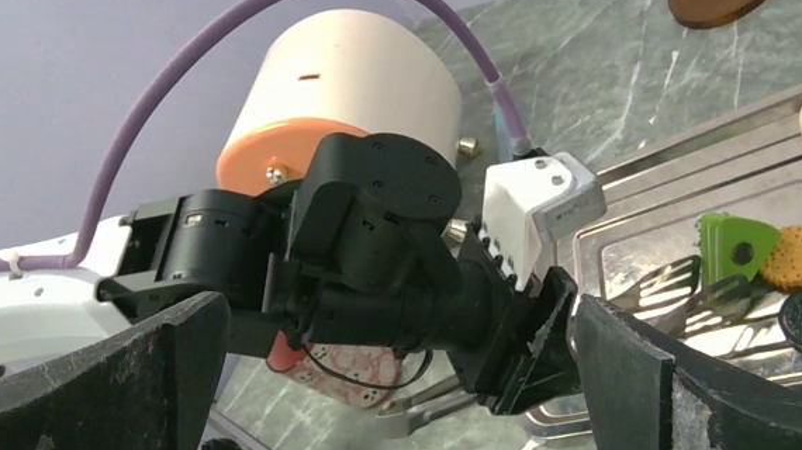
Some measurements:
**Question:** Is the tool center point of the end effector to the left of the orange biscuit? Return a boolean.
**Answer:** true

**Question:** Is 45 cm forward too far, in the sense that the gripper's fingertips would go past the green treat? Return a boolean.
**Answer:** true

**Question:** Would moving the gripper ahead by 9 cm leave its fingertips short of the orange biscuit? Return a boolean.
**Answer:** true

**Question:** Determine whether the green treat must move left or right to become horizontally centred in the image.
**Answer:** left

